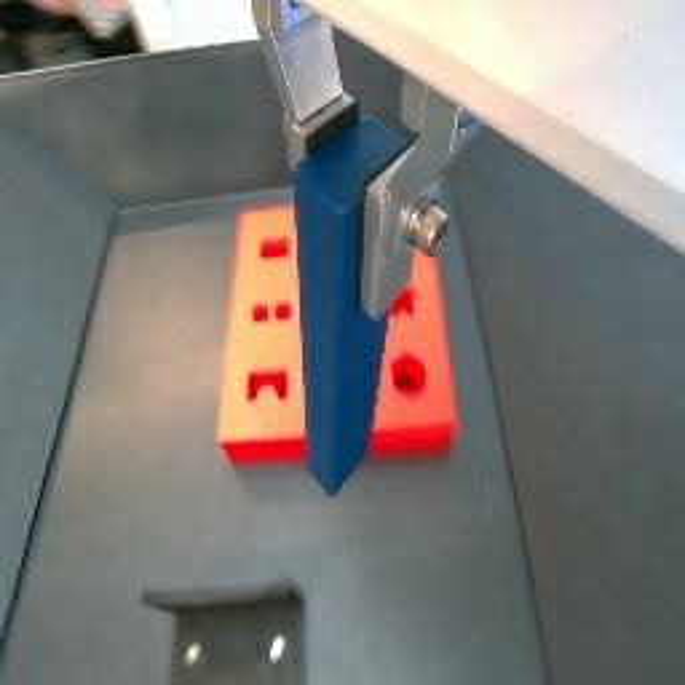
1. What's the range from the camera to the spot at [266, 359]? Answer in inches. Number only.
17.1
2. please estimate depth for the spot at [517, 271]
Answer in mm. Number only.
457
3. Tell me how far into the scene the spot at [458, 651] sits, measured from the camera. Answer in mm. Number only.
360
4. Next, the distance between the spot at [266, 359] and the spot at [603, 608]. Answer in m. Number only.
0.333
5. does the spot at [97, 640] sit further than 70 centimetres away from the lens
Nope.
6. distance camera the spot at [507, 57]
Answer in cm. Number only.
6.7
